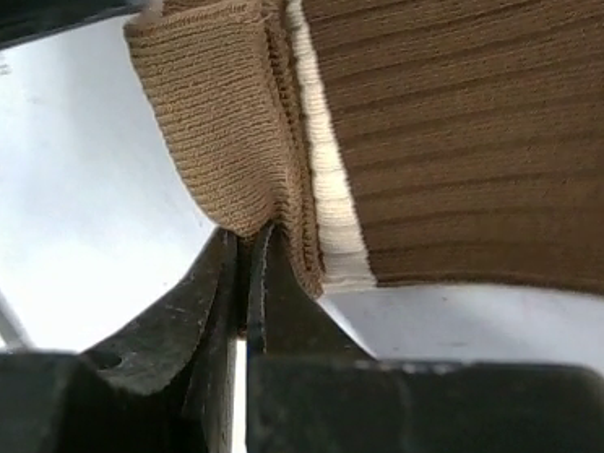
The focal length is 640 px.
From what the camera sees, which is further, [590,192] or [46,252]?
[46,252]

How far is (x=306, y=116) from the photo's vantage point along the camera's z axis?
13.7cm

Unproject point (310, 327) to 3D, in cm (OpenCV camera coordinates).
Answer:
(0.1, 1.4, 8.9)

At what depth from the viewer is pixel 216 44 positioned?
0.416ft

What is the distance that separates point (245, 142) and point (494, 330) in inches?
2.59

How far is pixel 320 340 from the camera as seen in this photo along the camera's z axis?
8.4cm

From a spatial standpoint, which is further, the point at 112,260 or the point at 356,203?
the point at 112,260

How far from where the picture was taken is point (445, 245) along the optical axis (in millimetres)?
133

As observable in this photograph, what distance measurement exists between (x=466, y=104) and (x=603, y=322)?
49 mm

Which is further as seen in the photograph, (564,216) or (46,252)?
(46,252)

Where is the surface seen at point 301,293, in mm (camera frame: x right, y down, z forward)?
(0, 10, 103)

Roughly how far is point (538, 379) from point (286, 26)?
0.364ft

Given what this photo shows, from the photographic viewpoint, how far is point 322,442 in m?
0.032

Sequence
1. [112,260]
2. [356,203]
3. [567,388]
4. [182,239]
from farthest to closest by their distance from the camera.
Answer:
[112,260] > [182,239] > [356,203] > [567,388]

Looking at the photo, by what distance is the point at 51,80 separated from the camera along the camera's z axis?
19.5 cm

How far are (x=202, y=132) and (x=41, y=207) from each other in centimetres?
11.0

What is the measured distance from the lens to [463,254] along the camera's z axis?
0.432 ft

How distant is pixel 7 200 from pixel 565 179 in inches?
7.50

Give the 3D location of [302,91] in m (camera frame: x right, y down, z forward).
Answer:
(0.000, -0.029, 0.136)

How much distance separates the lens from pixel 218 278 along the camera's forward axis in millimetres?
108

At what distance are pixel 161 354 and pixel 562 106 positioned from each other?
8.1 centimetres

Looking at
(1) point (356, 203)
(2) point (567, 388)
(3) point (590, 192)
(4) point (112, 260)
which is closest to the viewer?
(2) point (567, 388)

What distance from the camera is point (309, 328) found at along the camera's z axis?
8.8 centimetres
